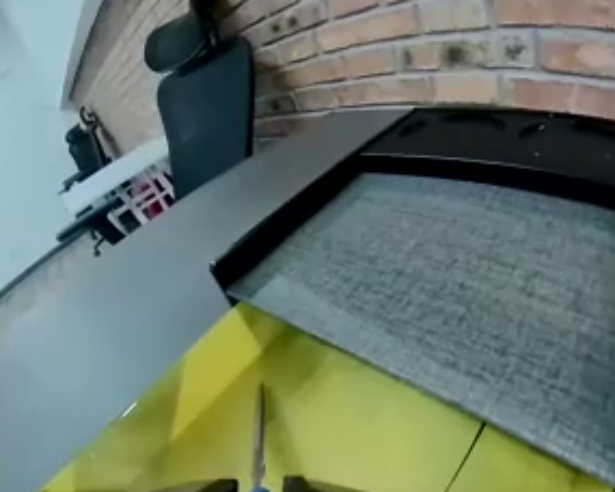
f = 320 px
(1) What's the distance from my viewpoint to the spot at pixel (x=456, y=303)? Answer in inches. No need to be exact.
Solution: The spot at pixel (x=456, y=303) sits 5 in from the camera.
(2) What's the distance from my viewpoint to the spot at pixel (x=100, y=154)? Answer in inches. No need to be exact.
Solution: The spot at pixel (x=100, y=154) sits 99 in from the camera.
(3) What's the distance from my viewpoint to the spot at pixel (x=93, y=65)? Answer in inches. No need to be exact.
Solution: The spot at pixel (x=93, y=65) sits 66 in from the camera.
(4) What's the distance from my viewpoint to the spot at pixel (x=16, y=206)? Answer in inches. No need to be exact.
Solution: The spot at pixel (x=16, y=206) sits 111 in from the camera.
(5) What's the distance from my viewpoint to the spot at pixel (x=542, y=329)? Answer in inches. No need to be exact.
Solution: The spot at pixel (x=542, y=329) sits 4 in from the camera.
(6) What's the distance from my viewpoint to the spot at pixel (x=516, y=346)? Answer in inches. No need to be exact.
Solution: The spot at pixel (x=516, y=346) sits 4 in from the camera.
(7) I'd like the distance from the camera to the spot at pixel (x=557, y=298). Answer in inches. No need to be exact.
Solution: The distance between the camera and the spot at pixel (x=557, y=298) comes out to 5 in.
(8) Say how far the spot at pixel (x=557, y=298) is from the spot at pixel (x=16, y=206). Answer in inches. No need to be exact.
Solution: The Euclidean distance from the spot at pixel (x=557, y=298) to the spot at pixel (x=16, y=206) measures 169 in.
